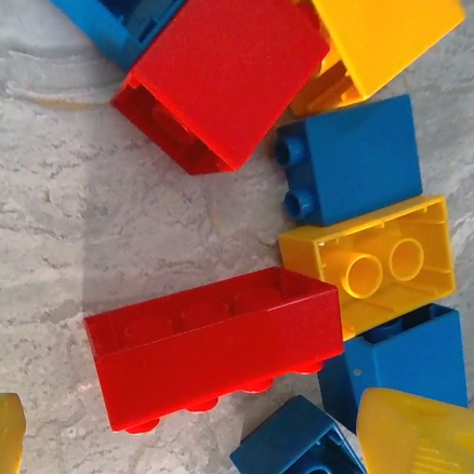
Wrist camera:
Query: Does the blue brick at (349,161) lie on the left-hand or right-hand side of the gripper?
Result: right
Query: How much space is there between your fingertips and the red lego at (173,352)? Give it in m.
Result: 0.014 meters
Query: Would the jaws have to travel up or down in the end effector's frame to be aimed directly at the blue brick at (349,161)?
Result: up
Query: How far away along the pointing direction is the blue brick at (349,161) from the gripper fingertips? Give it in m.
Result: 0.055 meters
